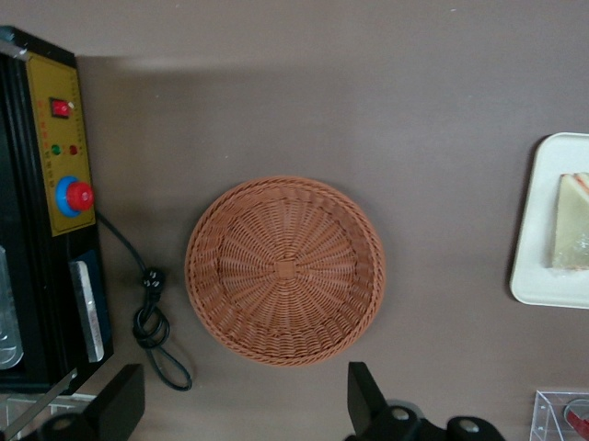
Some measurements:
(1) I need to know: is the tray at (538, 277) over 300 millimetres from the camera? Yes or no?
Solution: Yes.
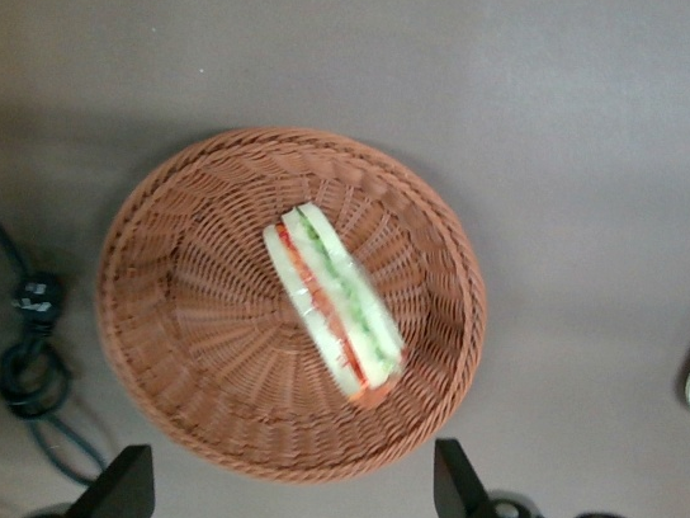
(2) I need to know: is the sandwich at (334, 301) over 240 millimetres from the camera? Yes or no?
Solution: Yes.
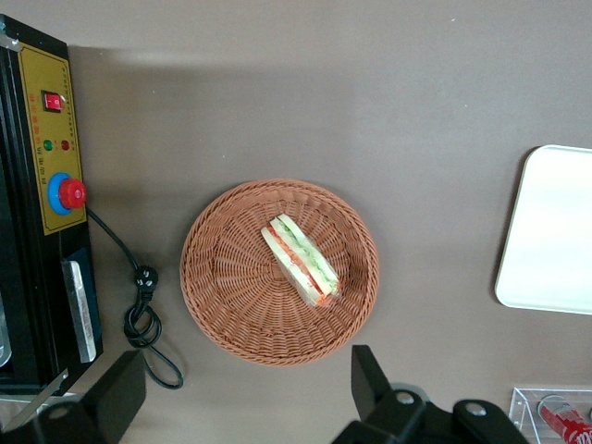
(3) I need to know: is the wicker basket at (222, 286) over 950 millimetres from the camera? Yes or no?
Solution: No.
